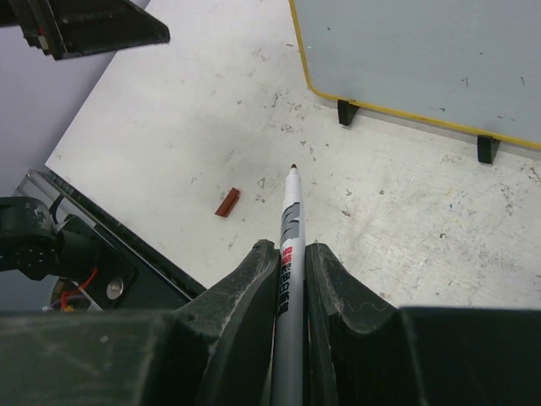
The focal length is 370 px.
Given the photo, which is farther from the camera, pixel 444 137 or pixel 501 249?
pixel 444 137

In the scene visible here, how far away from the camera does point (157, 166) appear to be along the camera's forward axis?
574 mm

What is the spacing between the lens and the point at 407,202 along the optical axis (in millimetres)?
371

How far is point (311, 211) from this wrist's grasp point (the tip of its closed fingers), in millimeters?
275

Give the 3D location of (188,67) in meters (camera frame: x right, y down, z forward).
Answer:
(-0.136, -0.225, 0.619)

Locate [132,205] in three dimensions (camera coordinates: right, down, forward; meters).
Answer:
(-0.208, 0.004, 0.572)

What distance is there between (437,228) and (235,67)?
1.264 ft

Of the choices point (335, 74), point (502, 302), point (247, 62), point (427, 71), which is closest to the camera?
point (502, 302)

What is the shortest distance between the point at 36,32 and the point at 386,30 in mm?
281

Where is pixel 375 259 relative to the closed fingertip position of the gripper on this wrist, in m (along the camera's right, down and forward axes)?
(0.099, 0.040, 0.220)

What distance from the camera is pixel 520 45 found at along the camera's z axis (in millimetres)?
266

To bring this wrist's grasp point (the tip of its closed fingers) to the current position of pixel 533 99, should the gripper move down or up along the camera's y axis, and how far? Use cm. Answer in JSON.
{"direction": "up", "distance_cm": 10.4}

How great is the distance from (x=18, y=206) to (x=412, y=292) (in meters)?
0.47

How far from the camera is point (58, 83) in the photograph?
70.9cm

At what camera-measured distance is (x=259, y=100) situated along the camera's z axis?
1.703 ft

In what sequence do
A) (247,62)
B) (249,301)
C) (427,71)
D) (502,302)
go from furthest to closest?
(247,62)
(427,71)
(502,302)
(249,301)

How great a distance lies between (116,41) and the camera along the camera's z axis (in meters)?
0.29

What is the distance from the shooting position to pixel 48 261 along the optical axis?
47.9cm

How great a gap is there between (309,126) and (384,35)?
154 millimetres

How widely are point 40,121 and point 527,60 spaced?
77.2cm

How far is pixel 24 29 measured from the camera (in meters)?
0.27

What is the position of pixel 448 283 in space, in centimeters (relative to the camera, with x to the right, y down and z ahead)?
(16.6, 7.5, 32.9)

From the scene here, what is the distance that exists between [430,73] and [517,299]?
0.707 ft

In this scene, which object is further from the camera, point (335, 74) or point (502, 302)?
point (335, 74)

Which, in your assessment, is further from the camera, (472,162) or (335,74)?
(335,74)

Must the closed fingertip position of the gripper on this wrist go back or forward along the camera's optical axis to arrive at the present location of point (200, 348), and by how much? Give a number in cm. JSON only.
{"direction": "back", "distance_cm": 10.6}

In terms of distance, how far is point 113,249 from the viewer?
1.801 ft
